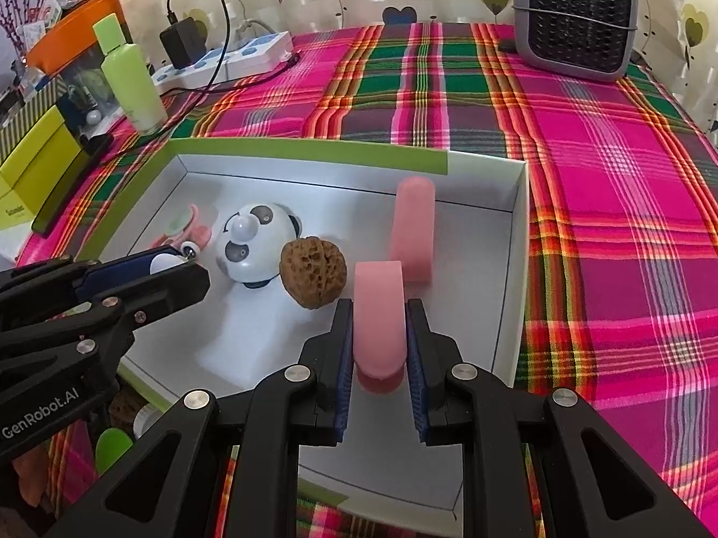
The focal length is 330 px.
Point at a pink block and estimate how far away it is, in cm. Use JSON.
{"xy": [412, 240], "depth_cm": 13.7}
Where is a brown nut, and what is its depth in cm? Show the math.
Location: (313, 272)
Edge pixels: (302, 237), (324, 304)
Apparent span = sqrt((324 - 302)^2 + (304 - 237)^2) = 71 px
Actual span: about 3.0 cm
Distance from the camera = focal length * actual span / apparent span = 330 * 3.0 / 71 = 13.9 cm
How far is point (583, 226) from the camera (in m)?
0.151
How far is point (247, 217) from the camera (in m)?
0.159
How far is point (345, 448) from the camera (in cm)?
10.7
